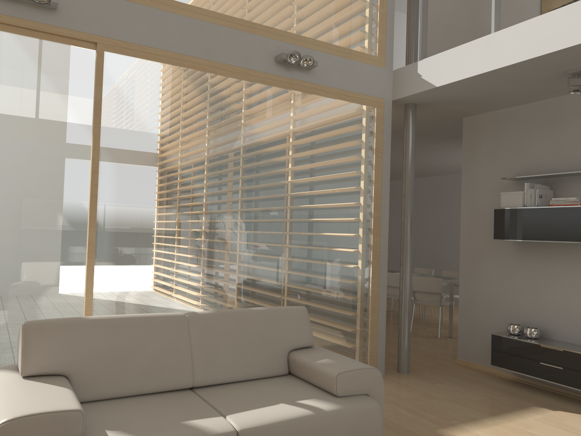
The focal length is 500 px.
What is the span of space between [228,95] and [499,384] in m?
3.61

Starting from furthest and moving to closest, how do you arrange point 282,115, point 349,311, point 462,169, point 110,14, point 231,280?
point 462,169 → point 349,311 → point 282,115 → point 231,280 → point 110,14

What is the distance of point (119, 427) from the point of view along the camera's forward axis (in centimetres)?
233

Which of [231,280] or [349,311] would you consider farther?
[349,311]

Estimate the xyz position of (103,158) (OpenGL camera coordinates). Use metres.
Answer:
(-1.33, 0.42, -3.57)

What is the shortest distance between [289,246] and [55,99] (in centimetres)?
213

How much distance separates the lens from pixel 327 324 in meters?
4.57

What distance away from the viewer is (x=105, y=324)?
110 inches

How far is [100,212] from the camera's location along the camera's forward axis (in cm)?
356

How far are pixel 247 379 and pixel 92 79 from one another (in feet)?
7.62

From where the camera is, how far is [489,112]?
530 centimetres

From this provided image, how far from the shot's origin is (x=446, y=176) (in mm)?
10644

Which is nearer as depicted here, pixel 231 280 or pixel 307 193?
pixel 231 280

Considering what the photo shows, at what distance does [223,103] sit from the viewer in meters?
4.06

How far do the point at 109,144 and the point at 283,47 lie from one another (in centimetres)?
172

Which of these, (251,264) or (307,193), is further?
(307,193)

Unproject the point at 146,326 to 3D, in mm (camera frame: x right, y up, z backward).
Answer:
(-830, -624, -2891)

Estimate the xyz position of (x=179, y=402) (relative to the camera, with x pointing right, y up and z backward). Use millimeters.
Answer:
(-595, -986, -2687)

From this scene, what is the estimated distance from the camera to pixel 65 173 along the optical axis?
347 centimetres

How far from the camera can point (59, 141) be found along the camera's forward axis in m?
3.45

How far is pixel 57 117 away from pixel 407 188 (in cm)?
321

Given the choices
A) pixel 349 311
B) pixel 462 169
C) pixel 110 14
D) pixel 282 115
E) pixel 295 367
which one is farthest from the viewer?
pixel 462 169

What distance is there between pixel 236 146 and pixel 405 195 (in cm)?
188
